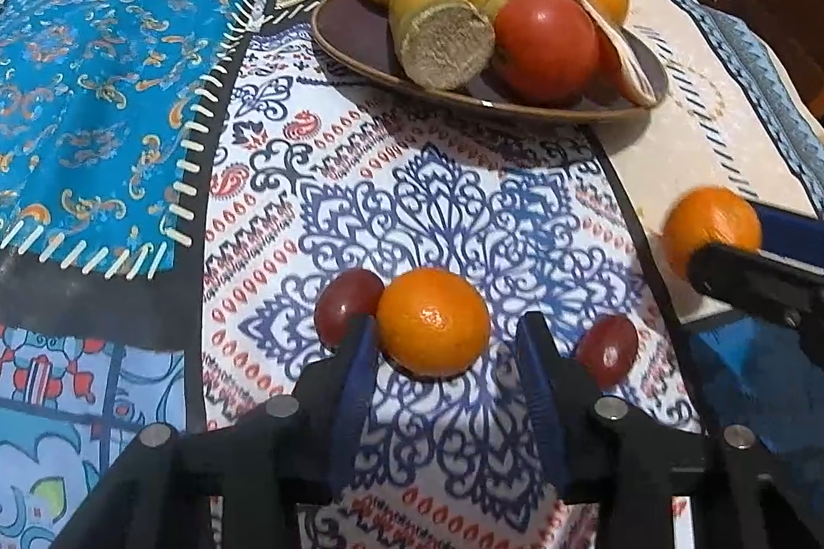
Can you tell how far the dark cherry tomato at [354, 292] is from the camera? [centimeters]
12.8 cm, roughly.
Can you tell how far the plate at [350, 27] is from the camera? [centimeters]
20.7 cm, roughly.
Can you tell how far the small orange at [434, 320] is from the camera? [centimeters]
11.8 cm, roughly.
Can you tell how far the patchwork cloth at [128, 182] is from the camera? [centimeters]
14.7 cm, roughly.
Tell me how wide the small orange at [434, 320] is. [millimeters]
Just about 33 mm.
